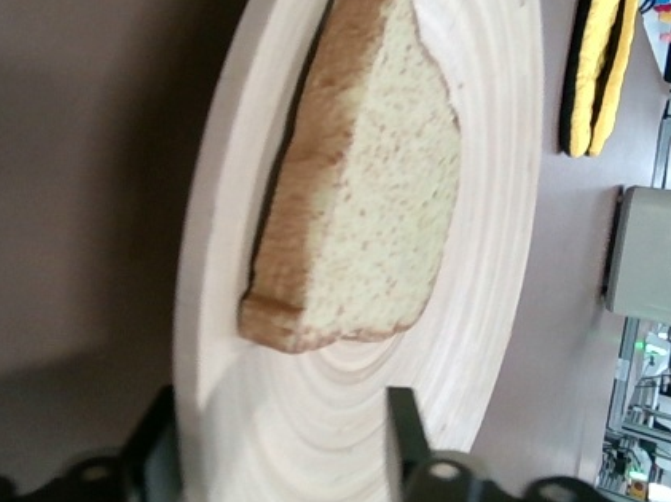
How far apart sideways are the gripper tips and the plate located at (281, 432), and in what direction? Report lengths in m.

Left: 0.005 meters.

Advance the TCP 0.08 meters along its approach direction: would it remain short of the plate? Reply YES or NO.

NO.

